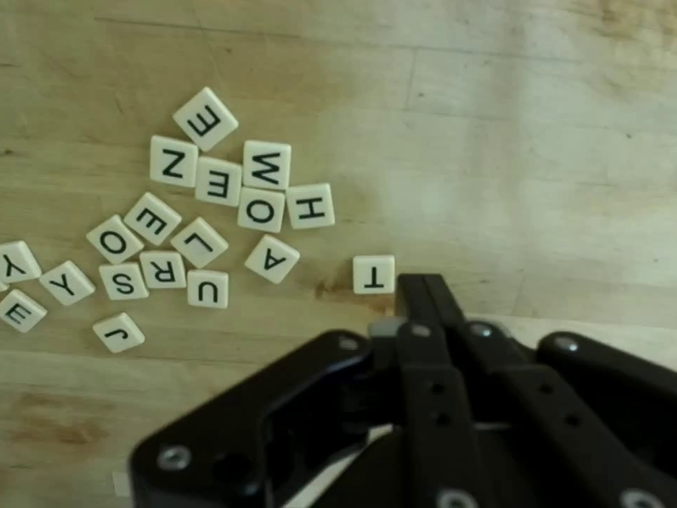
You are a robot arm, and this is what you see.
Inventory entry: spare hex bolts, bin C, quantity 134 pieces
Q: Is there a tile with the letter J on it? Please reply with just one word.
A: Yes
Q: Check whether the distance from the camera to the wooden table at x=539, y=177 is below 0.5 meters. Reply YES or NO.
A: YES
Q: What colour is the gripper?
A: The gripper is black.
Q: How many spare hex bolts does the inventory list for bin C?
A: The inventory lists 134 pieces.
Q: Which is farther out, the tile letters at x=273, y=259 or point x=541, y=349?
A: That's the tile letters at x=273, y=259.
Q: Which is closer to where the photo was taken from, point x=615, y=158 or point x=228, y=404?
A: Point x=228, y=404 is closer to the camera.
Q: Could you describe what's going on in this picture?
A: A number of small letter tiles are scattered over a worn, light wooden surface, mostly on the left side. A dark mechanical gripper reaches in from the bottom right, with its tip close to one of the tiles.
